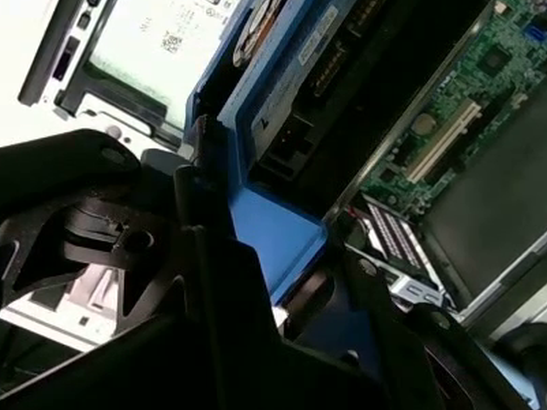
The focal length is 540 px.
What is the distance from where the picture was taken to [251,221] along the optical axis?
5.22 inches

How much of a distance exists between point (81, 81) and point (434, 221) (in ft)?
1.14

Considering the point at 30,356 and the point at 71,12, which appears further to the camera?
the point at 30,356

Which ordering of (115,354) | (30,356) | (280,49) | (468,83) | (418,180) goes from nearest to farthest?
(115,354), (280,49), (468,83), (418,180), (30,356)

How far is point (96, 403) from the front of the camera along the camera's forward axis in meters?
0.07

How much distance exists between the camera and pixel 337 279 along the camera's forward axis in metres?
0.12

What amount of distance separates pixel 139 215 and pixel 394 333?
53 mm

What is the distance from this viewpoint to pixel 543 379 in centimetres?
62.2

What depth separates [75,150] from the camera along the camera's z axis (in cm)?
10.1

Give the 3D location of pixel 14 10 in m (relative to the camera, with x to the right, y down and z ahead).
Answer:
(-0.211, -0.160, 0.420)

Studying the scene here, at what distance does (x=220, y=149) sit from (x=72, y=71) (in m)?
0.18

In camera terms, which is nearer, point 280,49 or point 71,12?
point 280,49

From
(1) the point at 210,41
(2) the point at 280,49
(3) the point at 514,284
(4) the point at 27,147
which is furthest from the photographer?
(3) the point at 514,284

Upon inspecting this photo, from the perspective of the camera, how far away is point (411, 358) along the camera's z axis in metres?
0.10

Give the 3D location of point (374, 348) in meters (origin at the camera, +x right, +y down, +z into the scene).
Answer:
(0.018, 0.025, 0.097)

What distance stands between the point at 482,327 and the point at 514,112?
0.20 metres

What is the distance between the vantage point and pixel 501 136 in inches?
19.30

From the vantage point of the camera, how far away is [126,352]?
7.5 cm

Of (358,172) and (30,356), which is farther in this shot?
(30,356)

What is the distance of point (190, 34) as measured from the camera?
0.30 metres

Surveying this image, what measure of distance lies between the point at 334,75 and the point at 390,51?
1.3cm

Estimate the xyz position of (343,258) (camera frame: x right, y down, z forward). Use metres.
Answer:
(0.016, 0.012, 0.129)
